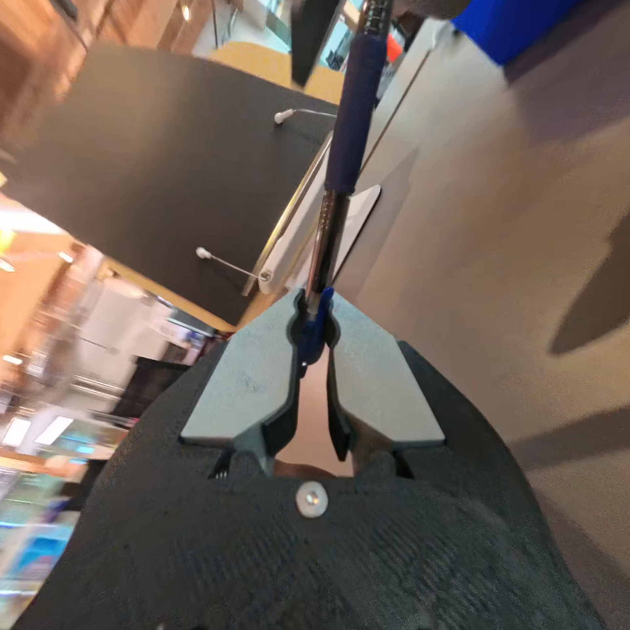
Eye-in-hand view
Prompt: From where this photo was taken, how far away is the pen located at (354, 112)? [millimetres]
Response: 78 mm.

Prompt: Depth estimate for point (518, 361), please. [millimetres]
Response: 127 mm.

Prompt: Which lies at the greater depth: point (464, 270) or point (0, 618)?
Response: Point (0, 618).

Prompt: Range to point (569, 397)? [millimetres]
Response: 106 mm.

